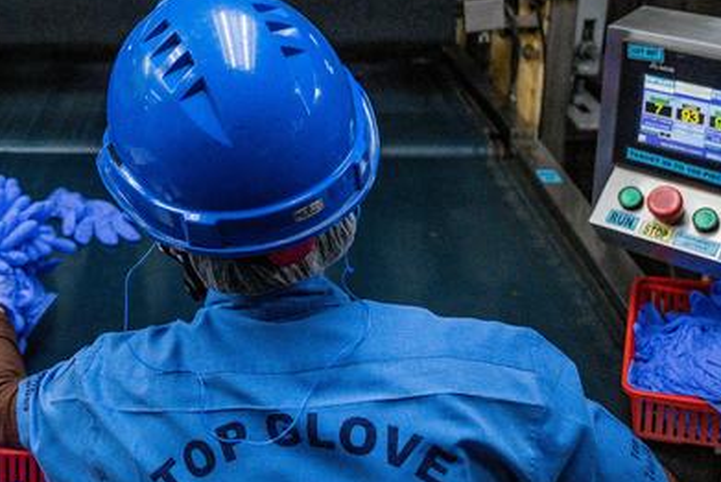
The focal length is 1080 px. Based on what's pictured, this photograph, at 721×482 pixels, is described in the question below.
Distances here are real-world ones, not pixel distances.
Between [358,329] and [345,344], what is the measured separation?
0.06 feet

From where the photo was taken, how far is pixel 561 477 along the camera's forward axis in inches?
36.7

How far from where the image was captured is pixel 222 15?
2.81 ft

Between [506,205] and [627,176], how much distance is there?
57 cm

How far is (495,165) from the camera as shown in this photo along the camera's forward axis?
7.67ft

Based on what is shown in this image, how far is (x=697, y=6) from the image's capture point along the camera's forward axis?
384 centimetres

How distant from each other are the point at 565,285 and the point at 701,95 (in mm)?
458

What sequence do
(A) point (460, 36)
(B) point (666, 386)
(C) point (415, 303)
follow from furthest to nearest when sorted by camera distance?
(A) point (460, 36) → (C) point (415, 303) → (B) point (666, 386)

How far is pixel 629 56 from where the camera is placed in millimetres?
1519

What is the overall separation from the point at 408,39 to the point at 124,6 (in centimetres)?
67

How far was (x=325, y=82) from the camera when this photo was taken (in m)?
0.88

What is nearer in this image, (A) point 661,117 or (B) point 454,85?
(A) point 661,117

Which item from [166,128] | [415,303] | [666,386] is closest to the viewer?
[166,128]

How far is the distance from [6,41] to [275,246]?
1839 mm

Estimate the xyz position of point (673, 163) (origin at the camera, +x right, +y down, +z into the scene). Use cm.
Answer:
(44, -11, 153)

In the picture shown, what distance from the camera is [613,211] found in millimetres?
1558

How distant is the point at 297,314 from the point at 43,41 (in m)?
1.83

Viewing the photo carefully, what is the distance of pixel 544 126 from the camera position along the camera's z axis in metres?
2.62

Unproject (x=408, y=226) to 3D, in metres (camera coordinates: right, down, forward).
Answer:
(0.09, -0.03, 2.01)

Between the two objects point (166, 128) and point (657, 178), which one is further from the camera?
point (657, 178)

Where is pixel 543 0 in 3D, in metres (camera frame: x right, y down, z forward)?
(0.43, -0.56, 2.54)

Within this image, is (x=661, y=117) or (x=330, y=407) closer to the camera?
(x=330, y=407)

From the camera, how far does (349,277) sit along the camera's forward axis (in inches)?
71.6
